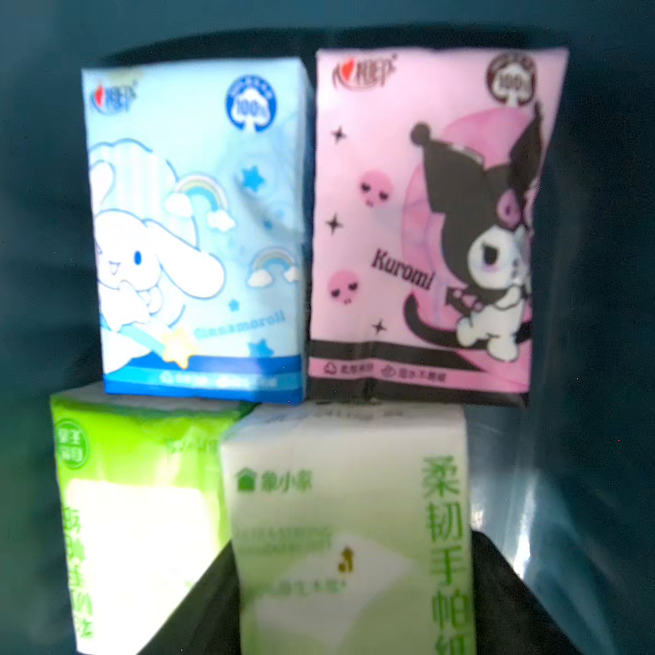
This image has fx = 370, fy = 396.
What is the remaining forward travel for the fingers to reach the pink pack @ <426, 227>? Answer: Around 0.7 in forward.
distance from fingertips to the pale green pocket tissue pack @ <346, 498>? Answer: The pale green pocket tissue pack @ <346, 498> is 1.3 in away.
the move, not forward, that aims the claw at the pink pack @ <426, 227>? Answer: Jog 0.6 in to the right and 2.8 in up.
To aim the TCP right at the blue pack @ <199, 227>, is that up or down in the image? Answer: Head up to aim at the blue pack @ <199, 227>.
